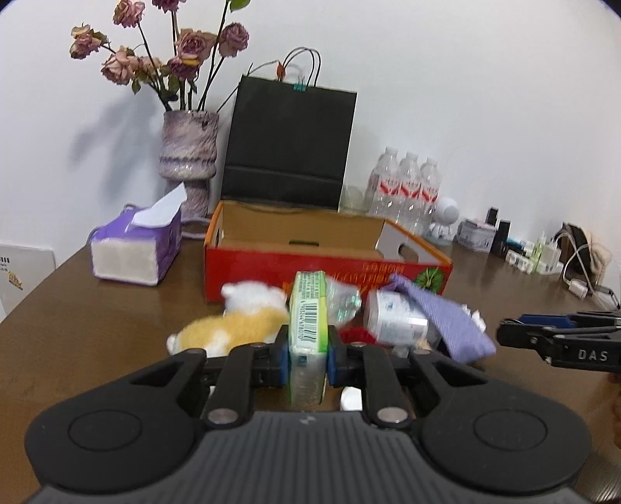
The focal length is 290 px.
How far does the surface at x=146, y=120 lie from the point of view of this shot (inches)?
22.8
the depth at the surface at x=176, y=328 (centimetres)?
26.9
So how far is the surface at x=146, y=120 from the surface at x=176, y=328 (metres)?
0.589
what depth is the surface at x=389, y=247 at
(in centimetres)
54.6
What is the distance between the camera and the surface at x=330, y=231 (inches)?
22.0
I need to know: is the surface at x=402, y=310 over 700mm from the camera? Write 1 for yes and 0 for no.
0
